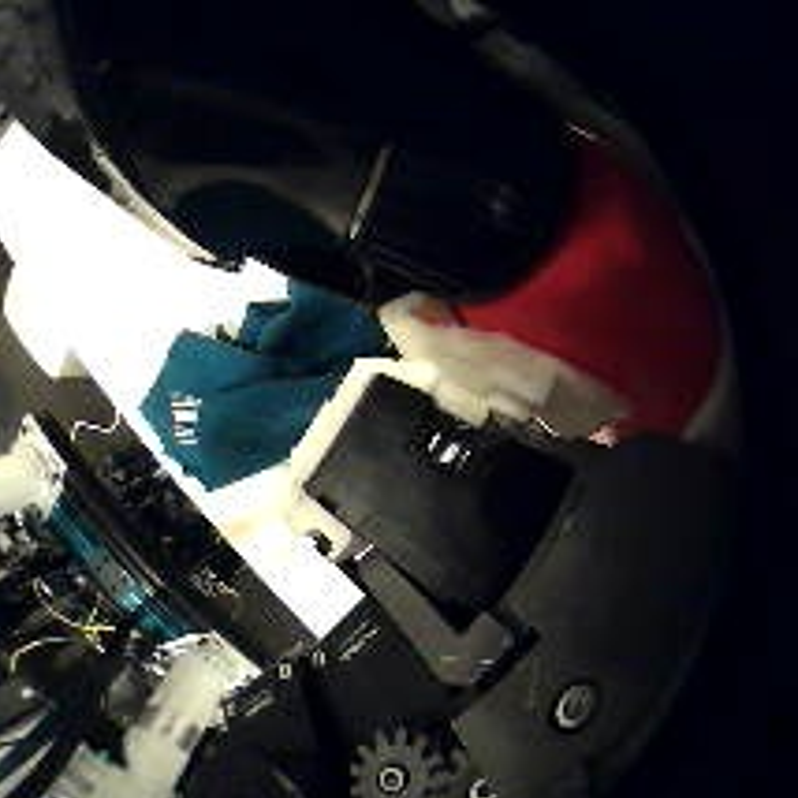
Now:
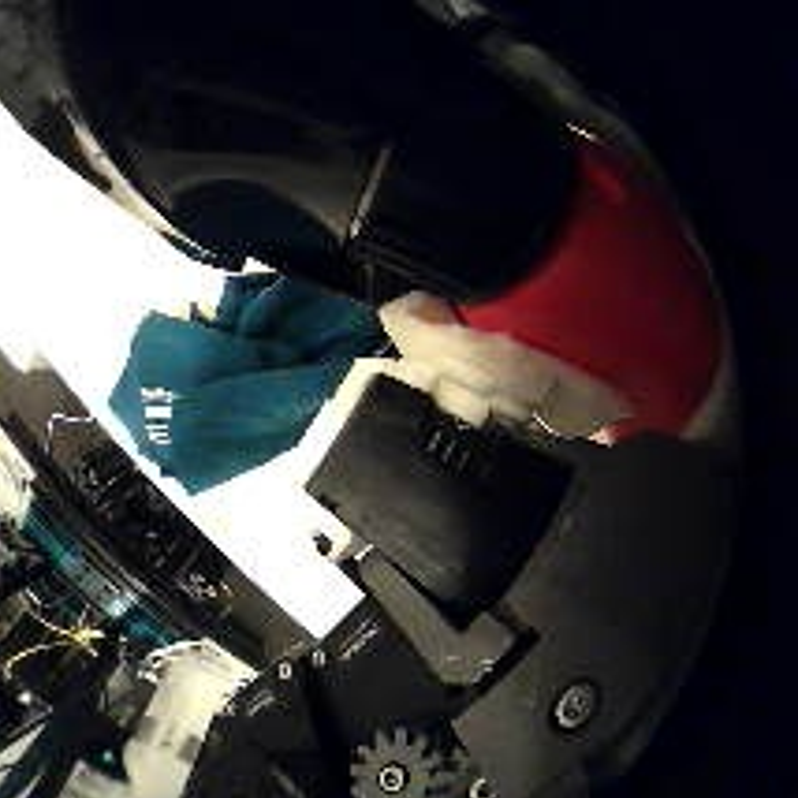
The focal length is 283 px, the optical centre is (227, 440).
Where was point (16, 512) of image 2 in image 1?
[44, 504]
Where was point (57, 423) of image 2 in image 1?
[81, 430]
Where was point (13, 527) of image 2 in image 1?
[38, 519]
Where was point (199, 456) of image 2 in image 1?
[220, 456]
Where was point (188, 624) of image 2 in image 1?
[198, 617]
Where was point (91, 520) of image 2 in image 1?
[115, 514]
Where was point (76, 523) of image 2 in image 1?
[101, 516]
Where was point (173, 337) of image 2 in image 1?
[201, 353]
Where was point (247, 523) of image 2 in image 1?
[255, 523]
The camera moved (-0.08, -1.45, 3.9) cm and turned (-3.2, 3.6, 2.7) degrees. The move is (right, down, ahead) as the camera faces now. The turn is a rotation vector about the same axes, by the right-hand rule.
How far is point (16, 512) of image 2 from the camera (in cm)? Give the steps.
Same point in image 1: (44, 504)
Lens distortion: too large to triangulate
Depth ≈ 40.3 cm
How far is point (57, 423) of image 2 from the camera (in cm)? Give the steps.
Same point in image 1: (81, 430)
Lens distortion: too large to triangulate
Depth ≈ 130.3 cm
